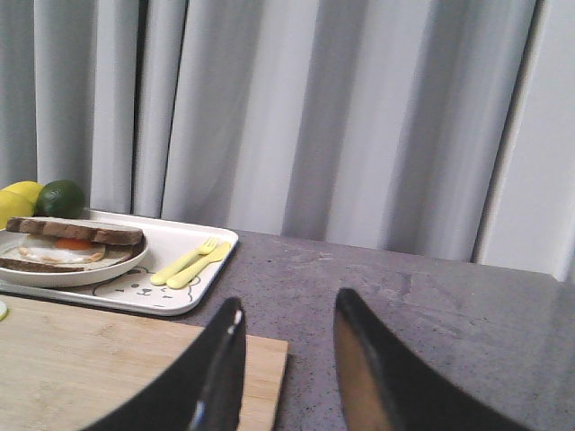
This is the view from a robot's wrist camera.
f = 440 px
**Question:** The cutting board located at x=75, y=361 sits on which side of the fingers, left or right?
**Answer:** left

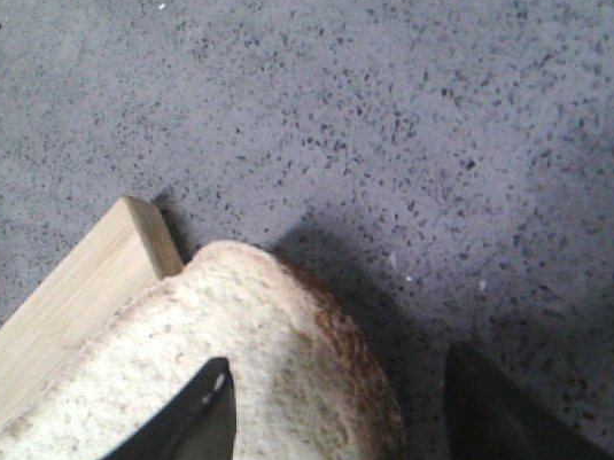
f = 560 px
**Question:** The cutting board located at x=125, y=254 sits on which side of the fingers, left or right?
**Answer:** left

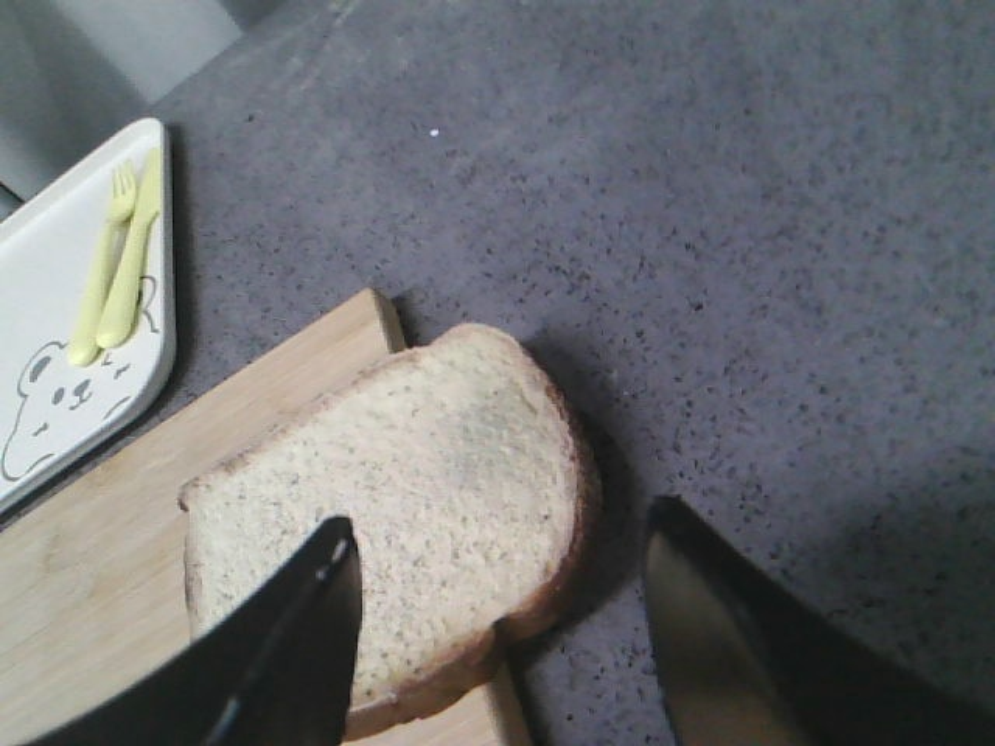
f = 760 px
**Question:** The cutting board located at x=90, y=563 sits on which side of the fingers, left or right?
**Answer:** left

